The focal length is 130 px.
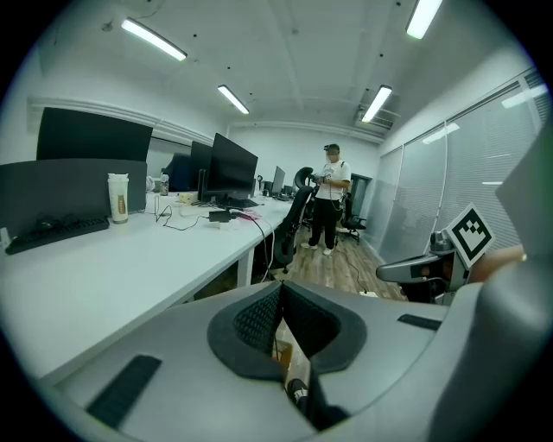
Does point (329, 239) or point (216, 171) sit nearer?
point (216, 171)

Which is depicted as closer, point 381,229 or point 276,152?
point 381,229

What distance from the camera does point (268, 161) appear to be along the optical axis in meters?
3.735

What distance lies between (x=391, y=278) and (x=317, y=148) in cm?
398.0

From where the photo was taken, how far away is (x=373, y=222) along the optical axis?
2779 millimetres

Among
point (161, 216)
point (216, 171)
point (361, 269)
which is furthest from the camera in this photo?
point (361, 269)

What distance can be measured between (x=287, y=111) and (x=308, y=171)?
3717 millimetres

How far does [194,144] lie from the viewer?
0.794m

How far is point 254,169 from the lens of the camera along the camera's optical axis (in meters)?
1.205

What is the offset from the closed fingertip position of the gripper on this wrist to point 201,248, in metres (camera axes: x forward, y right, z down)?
(0.240, -0.233, 0.035)

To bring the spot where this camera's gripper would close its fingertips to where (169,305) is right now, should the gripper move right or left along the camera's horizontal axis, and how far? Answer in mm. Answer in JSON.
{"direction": "left", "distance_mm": 204}

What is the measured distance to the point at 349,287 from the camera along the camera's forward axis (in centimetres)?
134.5

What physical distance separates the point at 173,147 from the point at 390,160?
5406 millimetres

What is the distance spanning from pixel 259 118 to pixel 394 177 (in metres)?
4.069

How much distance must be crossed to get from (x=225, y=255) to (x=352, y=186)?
4389 mm

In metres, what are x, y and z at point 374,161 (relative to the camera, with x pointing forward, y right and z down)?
(3.043, 2.772, -1.630)

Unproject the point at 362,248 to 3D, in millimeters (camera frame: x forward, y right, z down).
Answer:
(2648, 1951, 682)

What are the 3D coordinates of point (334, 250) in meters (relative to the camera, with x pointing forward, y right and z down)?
(2.302, 1.079, 0.609)

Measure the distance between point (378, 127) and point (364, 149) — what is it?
771mm

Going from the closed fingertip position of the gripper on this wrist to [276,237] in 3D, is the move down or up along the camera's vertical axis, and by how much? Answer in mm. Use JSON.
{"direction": "down", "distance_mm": 85}

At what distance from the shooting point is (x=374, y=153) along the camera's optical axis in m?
2.992

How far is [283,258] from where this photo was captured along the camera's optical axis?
990 mm

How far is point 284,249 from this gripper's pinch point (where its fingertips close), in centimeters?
95.7

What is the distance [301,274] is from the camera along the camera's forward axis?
1500 mm

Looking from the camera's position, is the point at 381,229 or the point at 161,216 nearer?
the point at 161,216

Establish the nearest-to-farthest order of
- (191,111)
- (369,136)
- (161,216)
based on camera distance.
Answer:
(161,216), (191,111), (369,136)

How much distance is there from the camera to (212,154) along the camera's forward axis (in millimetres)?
651
